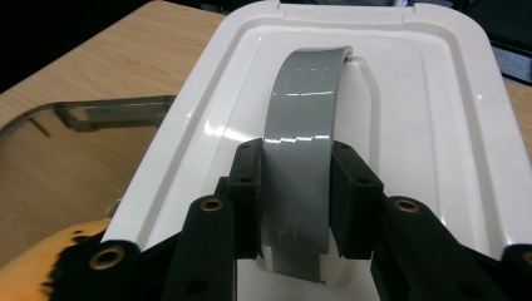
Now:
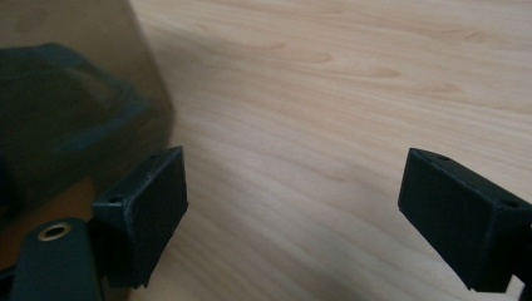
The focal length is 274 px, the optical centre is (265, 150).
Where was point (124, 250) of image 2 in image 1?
on the gripper
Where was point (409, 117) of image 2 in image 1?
hidden
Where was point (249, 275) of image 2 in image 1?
out of view
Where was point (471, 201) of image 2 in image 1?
on the gripper
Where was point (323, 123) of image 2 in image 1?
hidden
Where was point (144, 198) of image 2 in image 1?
on the gripper
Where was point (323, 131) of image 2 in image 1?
hidden
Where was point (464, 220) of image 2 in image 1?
on the gripper
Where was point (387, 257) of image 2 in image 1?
out of view
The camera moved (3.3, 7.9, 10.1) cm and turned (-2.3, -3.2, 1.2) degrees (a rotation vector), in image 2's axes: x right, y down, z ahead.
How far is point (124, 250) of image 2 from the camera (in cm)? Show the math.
In image 1: it moves with the camera, so can't triangulate
Depth by eye ≈ 6.5 cm
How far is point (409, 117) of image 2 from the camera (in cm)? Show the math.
In image 1: hidden, so can't triangulate
Depth by eye ≈ 16.8 cm
